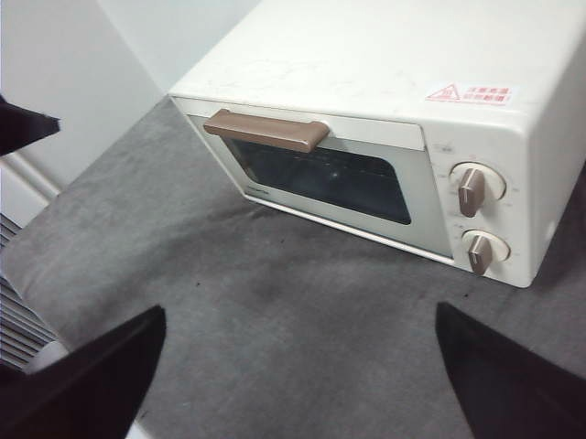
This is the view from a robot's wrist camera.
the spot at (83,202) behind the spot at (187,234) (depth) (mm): 180
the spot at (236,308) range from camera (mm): 485
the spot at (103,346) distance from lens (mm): 95
